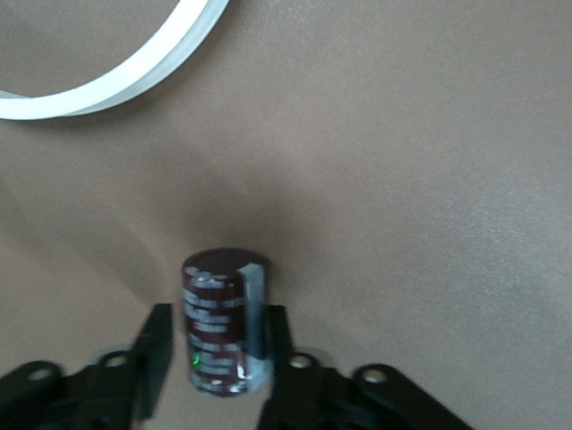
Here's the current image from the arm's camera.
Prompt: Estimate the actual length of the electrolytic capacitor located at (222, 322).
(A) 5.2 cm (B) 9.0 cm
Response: A

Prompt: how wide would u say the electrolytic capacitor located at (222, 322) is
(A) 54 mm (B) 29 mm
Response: B

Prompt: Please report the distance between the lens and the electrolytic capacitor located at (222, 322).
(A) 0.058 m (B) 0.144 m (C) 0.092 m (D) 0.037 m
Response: B

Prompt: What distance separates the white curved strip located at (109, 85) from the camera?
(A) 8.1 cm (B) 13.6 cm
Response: B

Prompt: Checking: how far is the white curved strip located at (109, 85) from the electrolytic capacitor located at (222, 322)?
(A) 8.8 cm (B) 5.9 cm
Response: A

